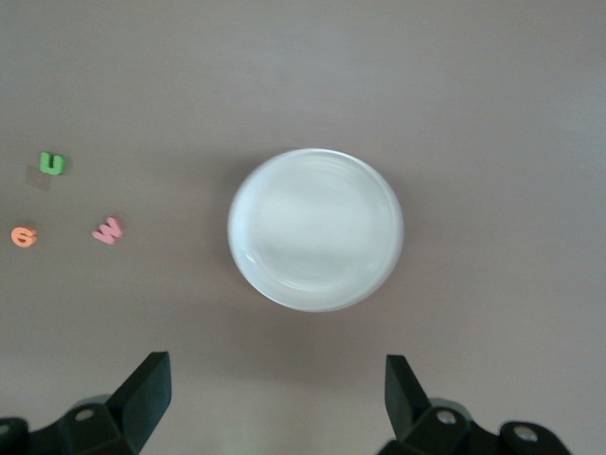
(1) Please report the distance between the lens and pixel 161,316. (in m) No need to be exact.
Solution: 0.48
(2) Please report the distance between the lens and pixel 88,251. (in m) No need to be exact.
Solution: 0.46
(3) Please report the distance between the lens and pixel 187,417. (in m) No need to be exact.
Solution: 0.53
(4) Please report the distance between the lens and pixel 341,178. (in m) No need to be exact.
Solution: 0.43
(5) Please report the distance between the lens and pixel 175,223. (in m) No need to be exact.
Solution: 0.45
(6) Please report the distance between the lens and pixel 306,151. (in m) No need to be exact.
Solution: 0.40
